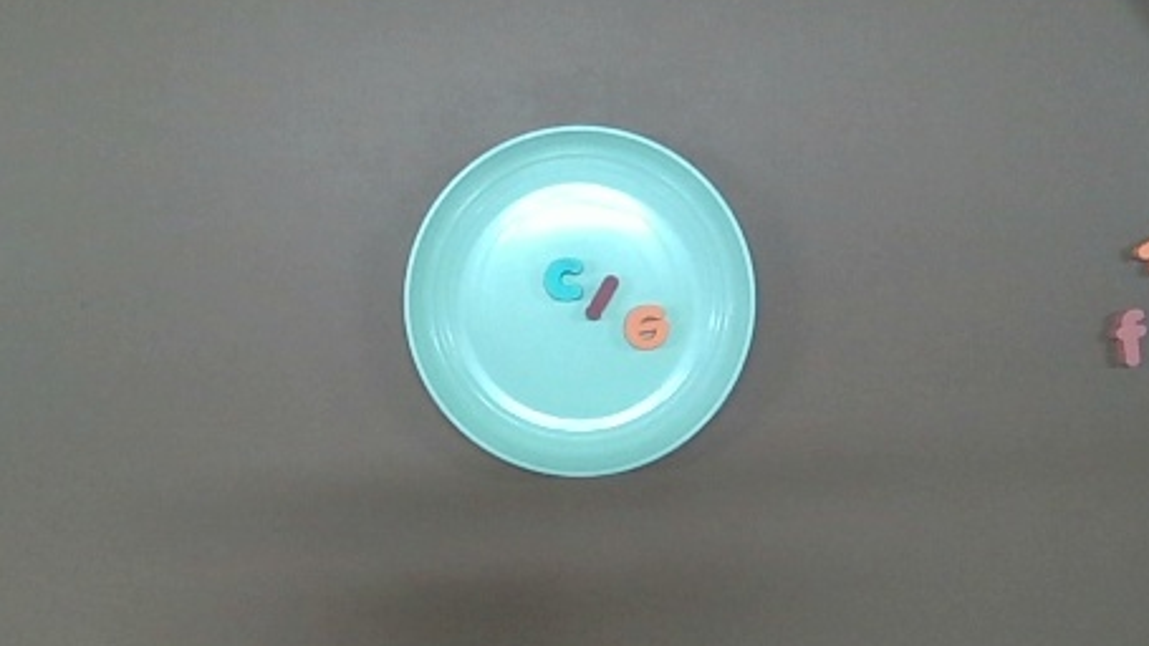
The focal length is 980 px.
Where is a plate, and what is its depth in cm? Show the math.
Pixel: (579, 291)
Endpoints: (405, 301), (753, 301)
Apparent span = 753 - 405 = 348 px
True span ≈ 19.5 cm
Distance = focal length × true span / apparent span = 980 × 19.5 / 348 = 54.9 cm
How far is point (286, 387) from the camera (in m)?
0.58
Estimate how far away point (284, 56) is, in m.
0.56
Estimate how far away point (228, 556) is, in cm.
58.9
